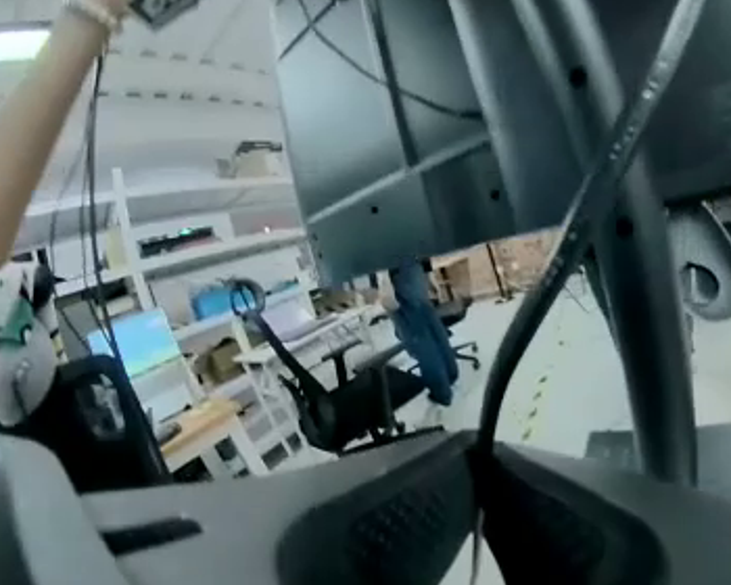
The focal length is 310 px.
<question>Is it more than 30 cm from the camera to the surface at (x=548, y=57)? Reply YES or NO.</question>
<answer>NO</answer>
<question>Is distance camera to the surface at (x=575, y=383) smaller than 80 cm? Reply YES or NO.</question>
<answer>NO</answer>
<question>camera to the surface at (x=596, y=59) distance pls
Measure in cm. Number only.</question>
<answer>11.8</answer>
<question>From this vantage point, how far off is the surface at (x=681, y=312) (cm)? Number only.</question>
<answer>13.2</answer>
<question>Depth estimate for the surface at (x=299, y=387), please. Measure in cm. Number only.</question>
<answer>149.9</answer>
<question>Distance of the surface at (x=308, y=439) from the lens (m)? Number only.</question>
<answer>1.456</answer>
